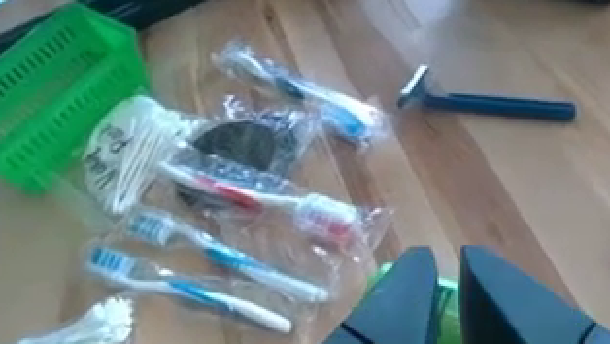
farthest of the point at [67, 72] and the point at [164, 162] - the point at [67, 72]
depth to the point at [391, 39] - 19.0in
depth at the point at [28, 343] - 16.4in
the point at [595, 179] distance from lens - 13.5in
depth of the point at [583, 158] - 13.9in
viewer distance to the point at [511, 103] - 15.4in
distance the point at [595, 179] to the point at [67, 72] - 18.0in
